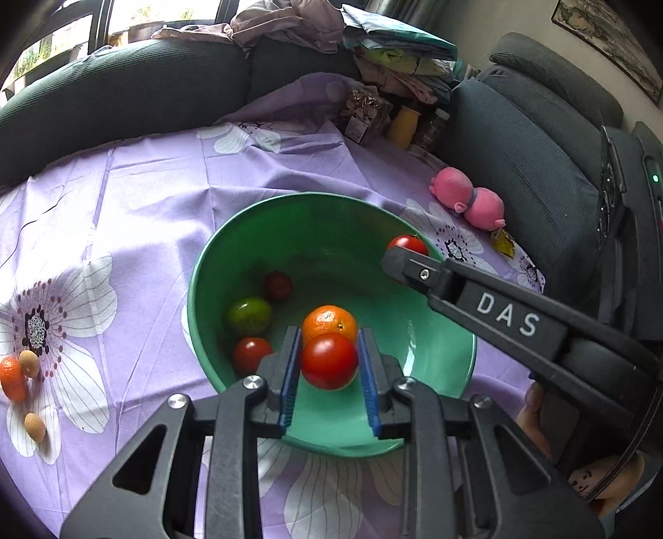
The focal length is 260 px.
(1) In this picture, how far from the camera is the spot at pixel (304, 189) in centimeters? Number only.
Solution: 32.4
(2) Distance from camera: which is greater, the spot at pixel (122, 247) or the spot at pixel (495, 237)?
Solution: spot at pixel (495, 237)
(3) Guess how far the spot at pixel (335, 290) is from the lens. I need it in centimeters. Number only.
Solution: 25.1
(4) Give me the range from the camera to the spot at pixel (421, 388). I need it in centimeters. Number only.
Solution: 7.5
